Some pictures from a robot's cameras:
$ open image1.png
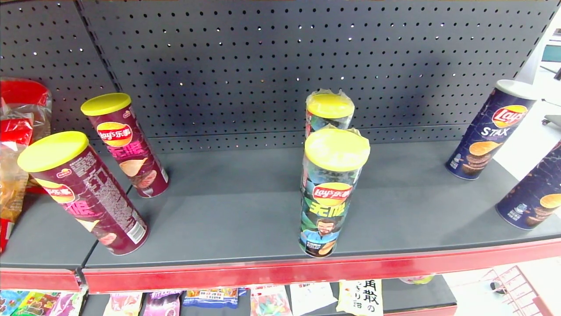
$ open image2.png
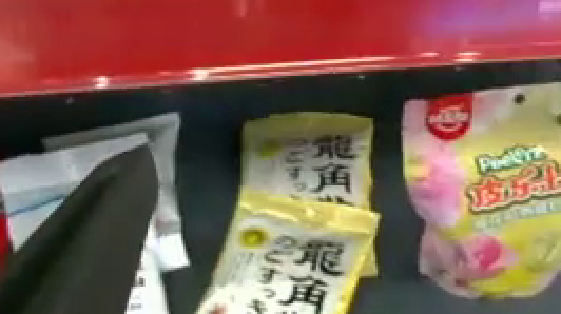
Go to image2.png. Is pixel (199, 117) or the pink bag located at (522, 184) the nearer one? pink bag located at (522, 184)
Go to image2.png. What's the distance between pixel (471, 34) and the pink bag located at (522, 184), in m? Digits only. 0.30
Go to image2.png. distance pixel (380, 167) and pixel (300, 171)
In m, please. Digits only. 0.08
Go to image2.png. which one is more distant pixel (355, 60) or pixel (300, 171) pixel (300, 171)
